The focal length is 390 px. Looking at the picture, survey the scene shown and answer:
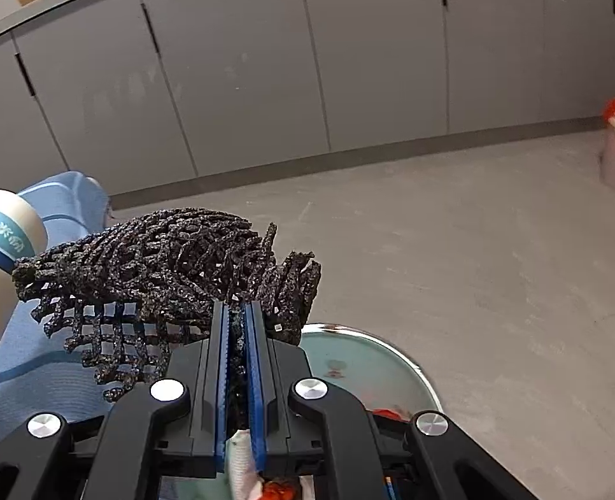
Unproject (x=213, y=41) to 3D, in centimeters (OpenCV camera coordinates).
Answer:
(-23.5, -55.8, 92.8)

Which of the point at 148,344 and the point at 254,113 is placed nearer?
the point at 148,344

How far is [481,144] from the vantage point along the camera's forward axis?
1.251 meters

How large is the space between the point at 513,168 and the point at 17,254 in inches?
52.25

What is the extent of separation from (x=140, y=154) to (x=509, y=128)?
125.9 centimetres

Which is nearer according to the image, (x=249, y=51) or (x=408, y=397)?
(x=408, y=397)

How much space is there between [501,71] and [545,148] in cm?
34.4

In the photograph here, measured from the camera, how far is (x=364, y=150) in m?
1.216

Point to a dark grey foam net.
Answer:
(165,270)

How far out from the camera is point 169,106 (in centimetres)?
103.2

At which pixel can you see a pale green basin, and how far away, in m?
(389, 365), 0.312 m

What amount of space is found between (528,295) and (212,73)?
992 millimetres

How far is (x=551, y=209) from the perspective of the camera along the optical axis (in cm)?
99.4

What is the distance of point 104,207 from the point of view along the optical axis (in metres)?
0.531

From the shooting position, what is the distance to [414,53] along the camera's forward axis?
3.332 feet

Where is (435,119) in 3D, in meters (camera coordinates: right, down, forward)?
(0.425, -0.402, 1.169)

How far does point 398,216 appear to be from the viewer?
1.070 m

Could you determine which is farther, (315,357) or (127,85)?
(127,85)

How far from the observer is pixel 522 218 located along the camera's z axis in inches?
38.95
